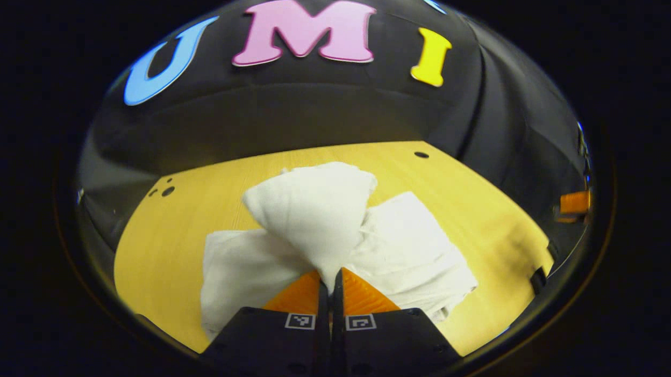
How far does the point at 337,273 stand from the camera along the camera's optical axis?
122mm

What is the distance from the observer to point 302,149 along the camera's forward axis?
528mm

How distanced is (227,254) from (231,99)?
1.326 feet

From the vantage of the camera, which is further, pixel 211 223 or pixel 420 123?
pixel 420 123

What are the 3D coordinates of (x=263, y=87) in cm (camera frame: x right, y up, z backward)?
(-17.7, 28.7, -32.9)

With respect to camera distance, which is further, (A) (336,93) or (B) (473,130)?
(B) (473,130)

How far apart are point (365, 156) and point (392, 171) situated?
110mm

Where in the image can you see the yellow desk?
(157, 248)

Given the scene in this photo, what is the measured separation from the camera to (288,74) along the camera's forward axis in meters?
0.33

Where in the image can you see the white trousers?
(313, 212)

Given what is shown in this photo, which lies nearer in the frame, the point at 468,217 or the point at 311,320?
the point at 311,320

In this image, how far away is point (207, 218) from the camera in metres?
0.28

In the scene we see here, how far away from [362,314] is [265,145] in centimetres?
51.0

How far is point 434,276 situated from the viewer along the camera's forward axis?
0.496 ft

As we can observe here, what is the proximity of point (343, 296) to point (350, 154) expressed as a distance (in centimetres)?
47.3

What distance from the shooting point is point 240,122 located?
380mm

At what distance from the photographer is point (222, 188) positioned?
37.0 cm

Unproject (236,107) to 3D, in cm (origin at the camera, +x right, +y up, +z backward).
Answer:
(-25.3, 23.9, -34.3)

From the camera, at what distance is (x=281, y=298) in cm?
7.9
